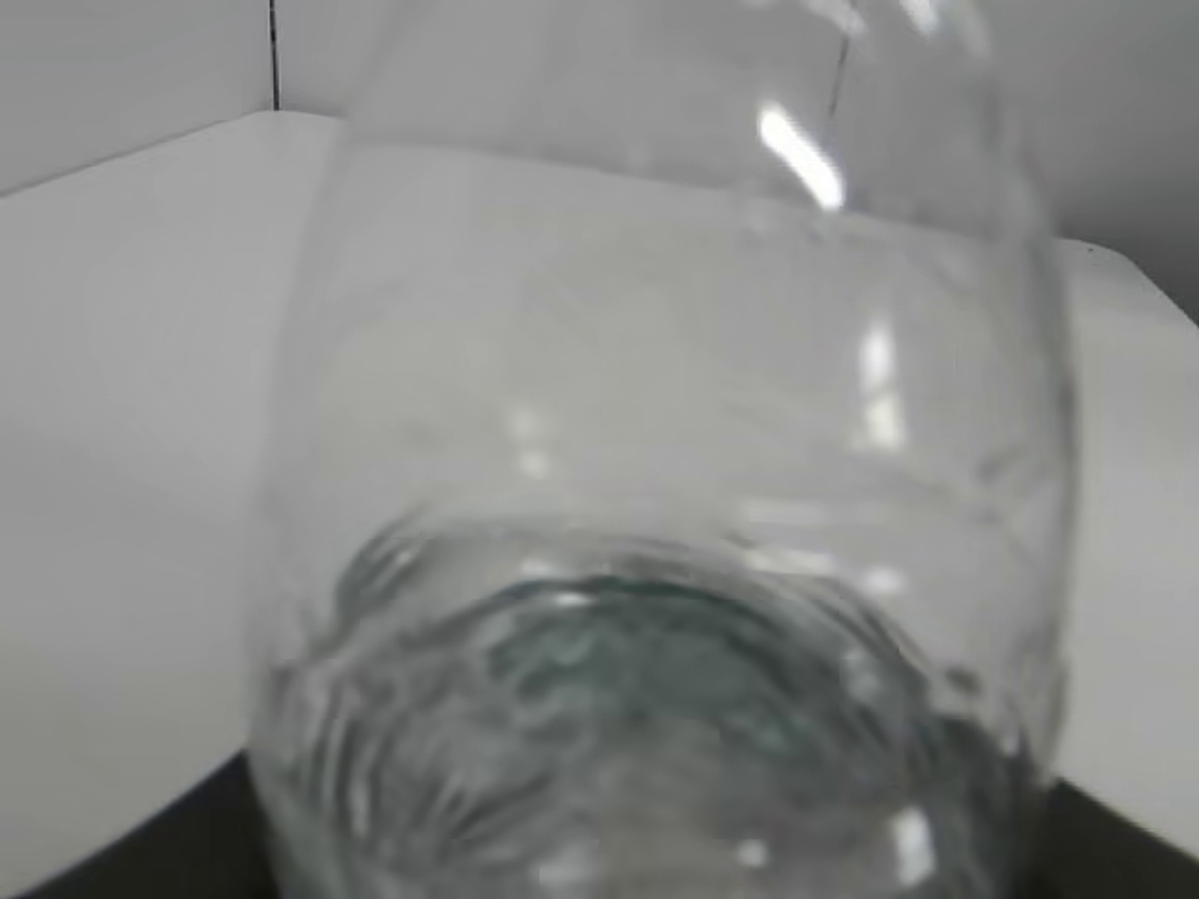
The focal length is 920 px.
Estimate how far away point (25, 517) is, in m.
0.243
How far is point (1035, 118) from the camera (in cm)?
61.0
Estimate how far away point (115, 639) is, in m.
0.210
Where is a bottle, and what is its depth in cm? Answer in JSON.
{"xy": [735, 375], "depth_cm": 35.9}
